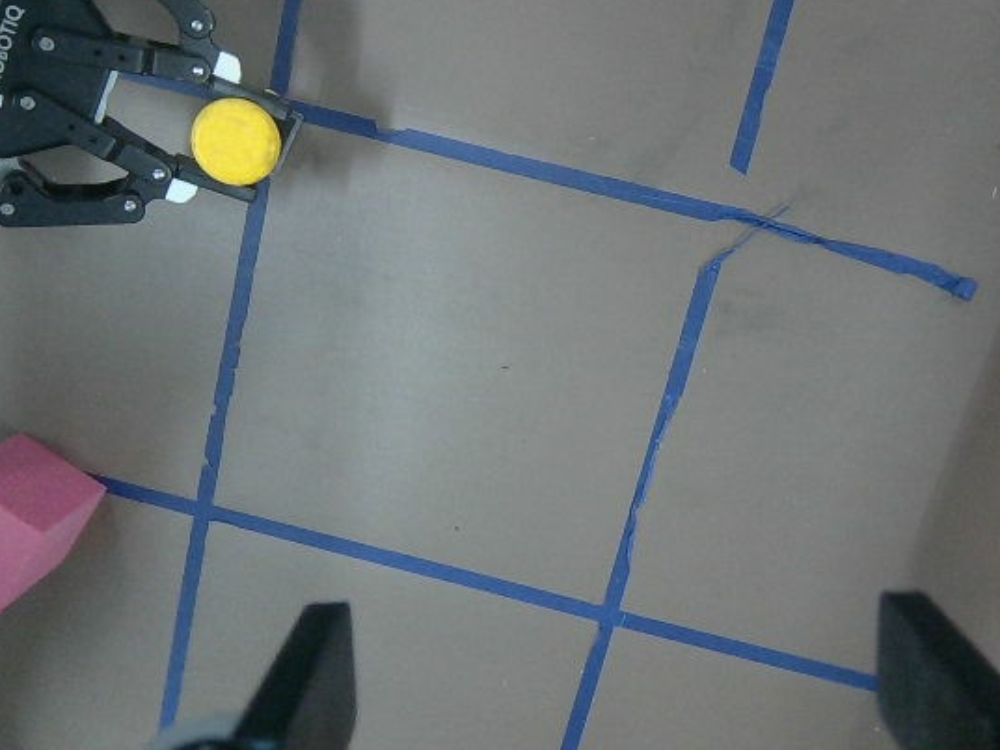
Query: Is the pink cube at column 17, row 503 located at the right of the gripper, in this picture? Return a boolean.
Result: false
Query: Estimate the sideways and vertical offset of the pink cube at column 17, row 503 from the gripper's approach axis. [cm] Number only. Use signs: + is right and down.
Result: (-29.6, 7.8)
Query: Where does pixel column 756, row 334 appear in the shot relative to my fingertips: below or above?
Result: above
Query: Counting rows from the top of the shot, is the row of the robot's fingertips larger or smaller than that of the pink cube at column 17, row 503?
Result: larger
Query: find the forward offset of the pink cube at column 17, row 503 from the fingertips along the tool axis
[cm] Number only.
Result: 28.9
